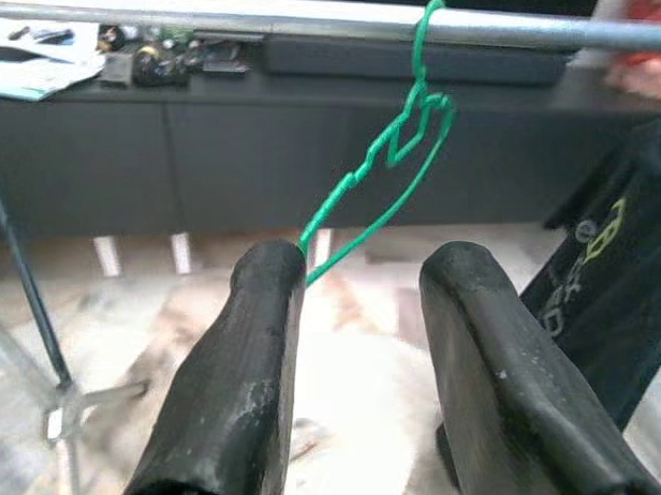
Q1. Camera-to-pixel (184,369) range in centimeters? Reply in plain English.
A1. It's roughly 6.7 cm from the lens.

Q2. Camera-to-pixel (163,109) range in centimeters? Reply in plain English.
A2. It's roughly 84.1 cm from the lens.

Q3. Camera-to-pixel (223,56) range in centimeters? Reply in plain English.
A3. It's roughly 97.0 cm from the lens.

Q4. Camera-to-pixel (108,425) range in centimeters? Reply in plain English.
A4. It's roughly 86.4 cm from the lens.

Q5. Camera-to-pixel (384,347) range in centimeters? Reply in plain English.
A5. It's roughly 109.4 cm from the lens.

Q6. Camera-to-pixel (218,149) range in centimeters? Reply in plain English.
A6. It's roughly 90.3 cm from the lens.

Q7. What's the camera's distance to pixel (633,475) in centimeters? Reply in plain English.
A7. The depth is 6.0 cm.

